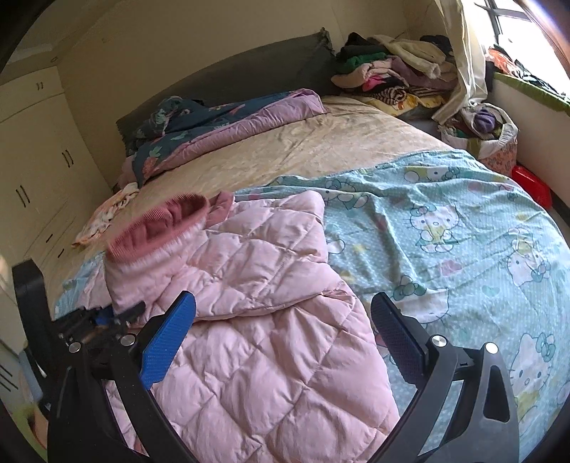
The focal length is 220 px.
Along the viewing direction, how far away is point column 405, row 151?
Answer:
47.5 cm.
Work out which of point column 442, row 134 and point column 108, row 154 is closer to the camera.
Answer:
Point column 442, row 134.
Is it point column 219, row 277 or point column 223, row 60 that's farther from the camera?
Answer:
Point column 223, row 60.
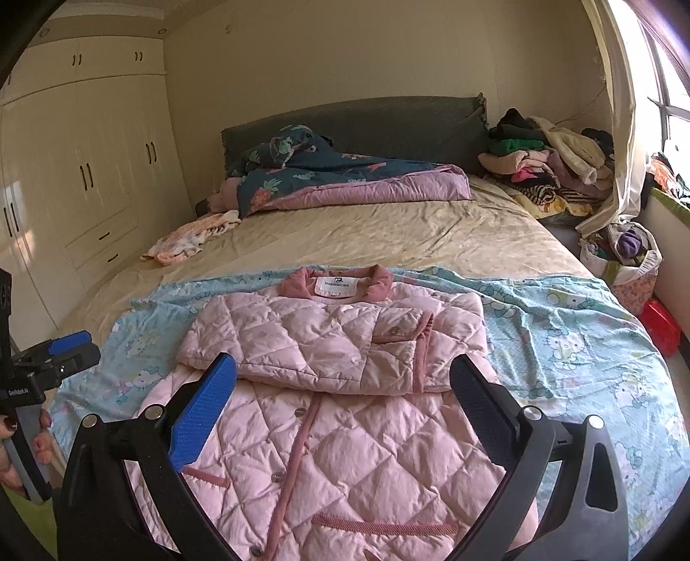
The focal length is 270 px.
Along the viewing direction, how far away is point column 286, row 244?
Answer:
89.4 cm.
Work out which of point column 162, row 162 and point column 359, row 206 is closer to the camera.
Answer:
Point column 359, row 206.
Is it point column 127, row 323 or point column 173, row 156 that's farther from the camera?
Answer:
Point column 173, row 156.
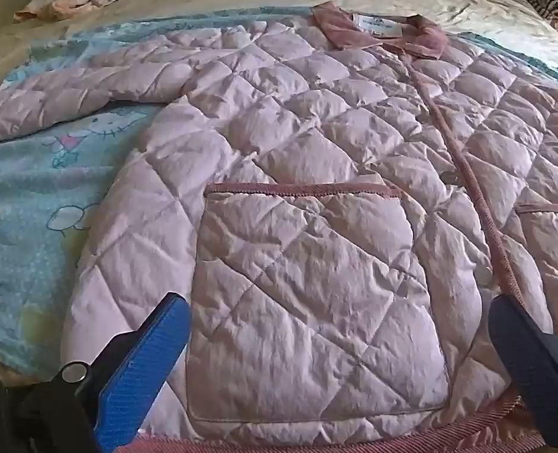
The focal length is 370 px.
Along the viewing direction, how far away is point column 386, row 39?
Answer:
53.0 cm.
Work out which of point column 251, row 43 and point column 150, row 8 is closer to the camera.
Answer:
Point column 251, row 43.
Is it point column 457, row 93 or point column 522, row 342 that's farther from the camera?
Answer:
Point column 457, row 93.
